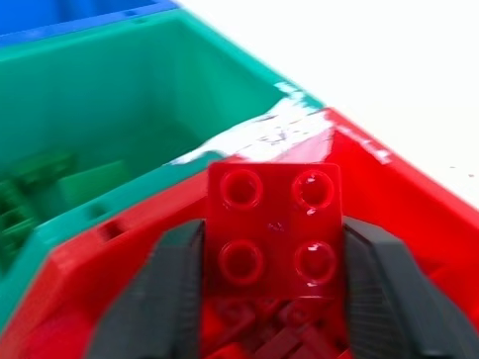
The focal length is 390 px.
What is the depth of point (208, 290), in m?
0.09
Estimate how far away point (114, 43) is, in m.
0.22
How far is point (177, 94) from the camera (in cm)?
26.8
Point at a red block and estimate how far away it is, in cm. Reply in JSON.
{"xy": [273, 238], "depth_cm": 8.8}
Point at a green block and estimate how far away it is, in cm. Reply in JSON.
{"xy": [174, 95], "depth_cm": 26.8}
